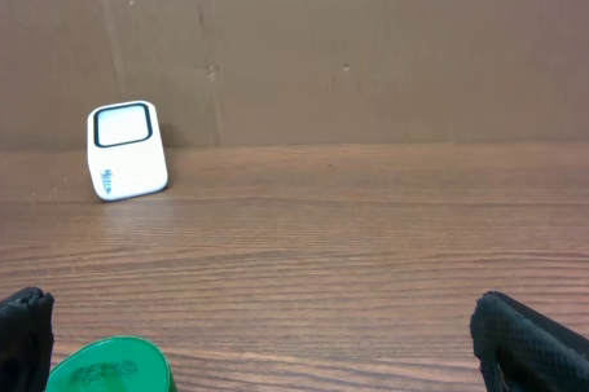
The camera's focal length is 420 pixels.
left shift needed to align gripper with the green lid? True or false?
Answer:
True
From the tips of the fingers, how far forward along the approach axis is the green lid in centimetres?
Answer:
7.3
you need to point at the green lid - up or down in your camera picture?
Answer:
down
